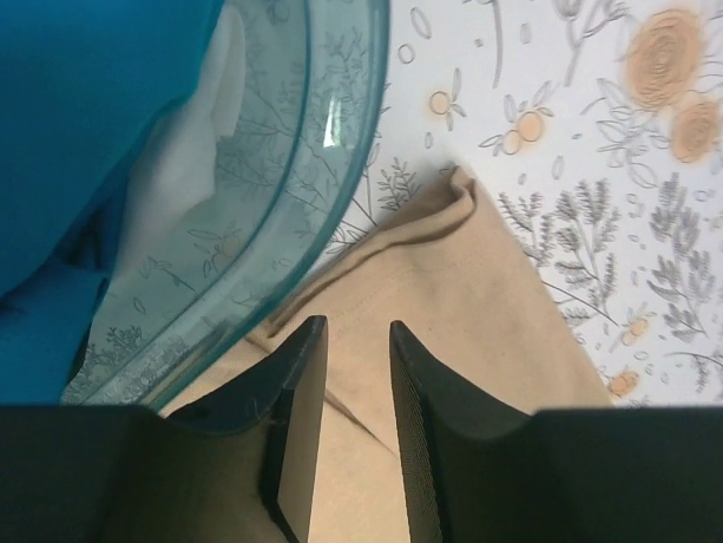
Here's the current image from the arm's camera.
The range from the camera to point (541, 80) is 18.6cm.
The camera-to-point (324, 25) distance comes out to 15.8cm.
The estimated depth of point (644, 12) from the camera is 18.6cm.
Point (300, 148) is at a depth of 17.2cm.
